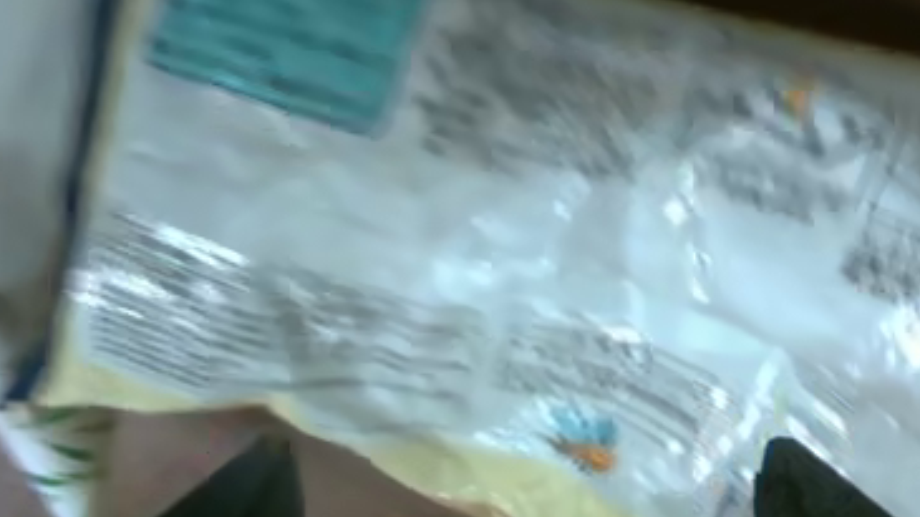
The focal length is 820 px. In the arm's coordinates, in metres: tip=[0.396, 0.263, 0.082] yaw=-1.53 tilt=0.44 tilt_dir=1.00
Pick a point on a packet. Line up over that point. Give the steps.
Packet: at (611, 235)
Where the gripper would land: (632, 327)
Gap right in the image ≈ -0.004 m
Gap up in the image ≈ 0.016 m
Image right, in the arm's axes = (cos(yaw), sin(yaw)) = (cos(-1.53), sin(-1.53)) = (0.041, -0.999)
Image up, in the arm's axes = (-sin(yaw), cos(yaw)) = (0.999, 0.041)
Move = gap right × image right + gap up × image up = -0.004 × (0.041, -0.999) + 0.016 × (0.999, 0.041) = (0.016, 0.005) m
Target = tip + move = (0.396, 0.263) + (0.016, 0.005) = (0.412, 0.268) m
Distance to move = √(0.016² + 0.005²) = 0.017 m
Lined up before the move (within 0.02 m)? 0.017 < 0.02, so yes
